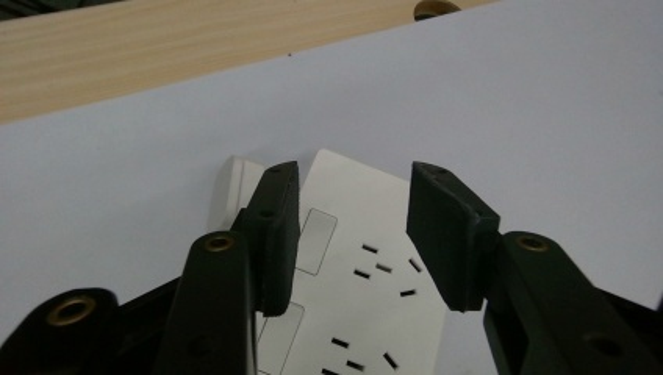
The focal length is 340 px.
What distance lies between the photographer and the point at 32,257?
0.16m

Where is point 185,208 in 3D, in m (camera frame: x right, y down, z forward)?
(-0.079, 0.011, 0.183)

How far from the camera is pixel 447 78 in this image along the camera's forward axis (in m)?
0.24

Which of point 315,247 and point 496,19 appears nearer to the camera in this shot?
point 315,247

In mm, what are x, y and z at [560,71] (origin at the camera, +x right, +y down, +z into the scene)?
(175, -89, 257)

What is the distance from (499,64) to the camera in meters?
0.25

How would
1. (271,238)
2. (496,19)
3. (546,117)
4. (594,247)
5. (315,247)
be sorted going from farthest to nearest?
(496,19), (546,117), (594,247), (315,247), (271,238)

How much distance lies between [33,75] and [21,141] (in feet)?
0.21

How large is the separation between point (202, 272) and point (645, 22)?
15.83 inches

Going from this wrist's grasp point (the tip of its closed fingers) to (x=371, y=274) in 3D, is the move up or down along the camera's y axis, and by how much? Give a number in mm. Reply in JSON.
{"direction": "down", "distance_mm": 39}

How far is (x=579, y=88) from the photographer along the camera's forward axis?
9.95 inches

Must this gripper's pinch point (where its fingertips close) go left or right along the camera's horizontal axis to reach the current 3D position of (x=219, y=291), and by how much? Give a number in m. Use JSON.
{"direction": "left", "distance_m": 0.030}

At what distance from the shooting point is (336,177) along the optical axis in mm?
175

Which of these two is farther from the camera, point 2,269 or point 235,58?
point 235,58

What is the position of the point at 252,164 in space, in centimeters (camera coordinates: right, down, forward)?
(-3.8, -1.1, 16.3)

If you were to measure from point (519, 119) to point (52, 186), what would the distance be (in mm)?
287

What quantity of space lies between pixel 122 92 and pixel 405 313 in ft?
0.72

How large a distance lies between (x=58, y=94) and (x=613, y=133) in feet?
1.25

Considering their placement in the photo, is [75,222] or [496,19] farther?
[496,19]

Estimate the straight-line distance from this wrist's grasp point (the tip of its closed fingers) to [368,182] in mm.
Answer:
66

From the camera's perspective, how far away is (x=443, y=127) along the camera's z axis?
224mm

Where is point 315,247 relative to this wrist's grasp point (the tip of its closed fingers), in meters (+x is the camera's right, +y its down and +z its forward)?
(-0.018, 0.026, 0.049)

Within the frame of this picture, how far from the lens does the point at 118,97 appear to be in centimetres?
20.1

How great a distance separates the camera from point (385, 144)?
21.4cm

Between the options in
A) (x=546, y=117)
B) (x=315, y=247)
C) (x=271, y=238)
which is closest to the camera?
(x=271, y=238)

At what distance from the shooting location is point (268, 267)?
7.8cm

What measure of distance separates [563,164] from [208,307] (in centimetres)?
24.6
